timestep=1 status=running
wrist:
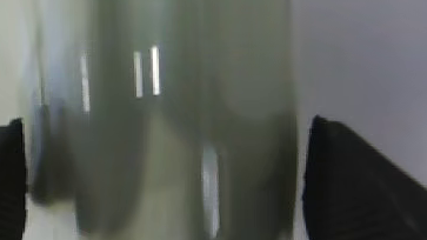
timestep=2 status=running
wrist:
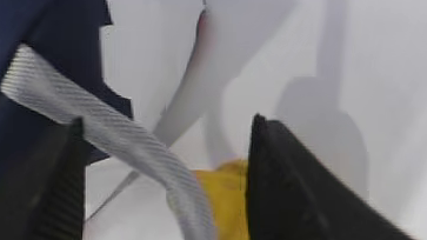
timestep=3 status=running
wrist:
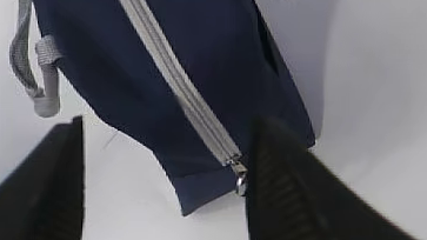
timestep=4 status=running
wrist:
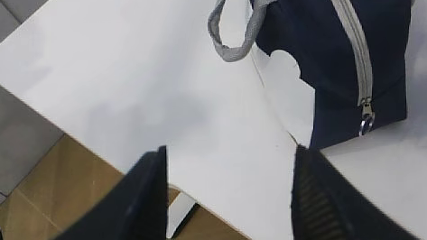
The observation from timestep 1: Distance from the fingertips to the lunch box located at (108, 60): 3.0 cm.
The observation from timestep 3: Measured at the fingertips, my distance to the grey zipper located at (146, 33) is 23.1 cm.
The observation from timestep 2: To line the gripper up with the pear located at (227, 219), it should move 3.3 cm to the right and 12.0 cm down.
